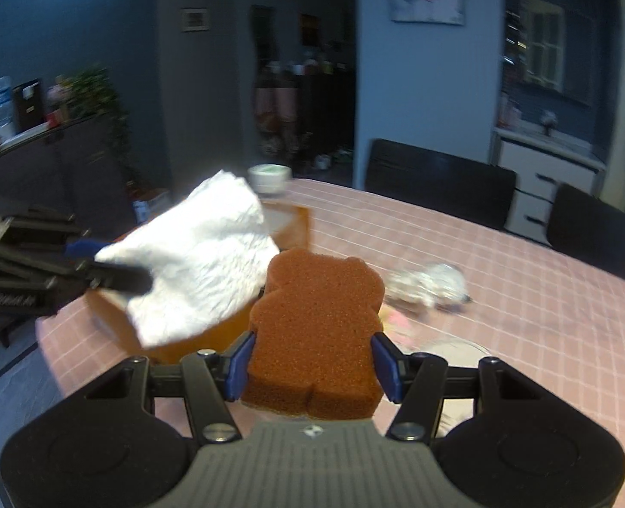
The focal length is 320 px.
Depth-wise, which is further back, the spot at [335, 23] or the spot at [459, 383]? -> spot at [335, 23]
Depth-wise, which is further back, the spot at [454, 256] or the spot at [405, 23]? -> spot at [405, 23]
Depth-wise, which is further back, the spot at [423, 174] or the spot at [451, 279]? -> spot at [423, 174]
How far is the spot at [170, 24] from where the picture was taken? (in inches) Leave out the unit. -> 68.8
